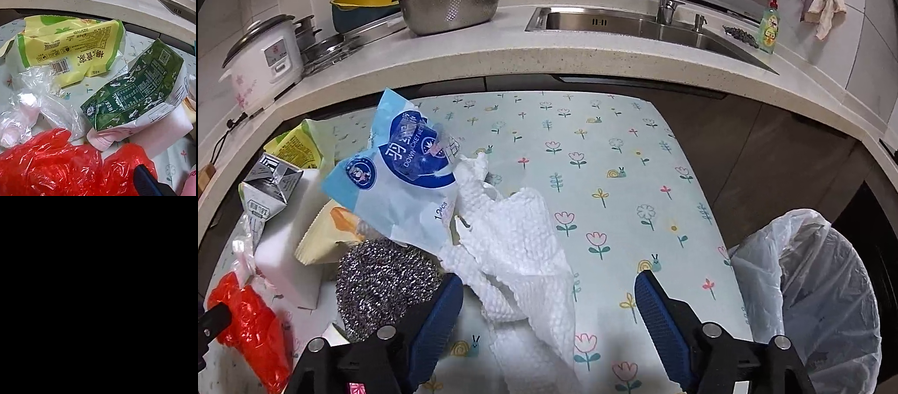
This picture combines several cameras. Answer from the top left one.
The depth gap between the spot at pixel (28, 143) and the farther spot at pixel (135, 14) is twenty-eight centimetres.
The depth gap between the spot at pixel (62, 194) and the farther spot at pixel (174, 69) is four centimetres.
The depth gap between the spot at pixel (136, 162) and the farther spot at pixel (141, 113) is three centimetres.
The depth gap between the crumpled red plastic bag at (67, 181) and the farther spot at pixel (168, 45) is thirty-four centimetres.
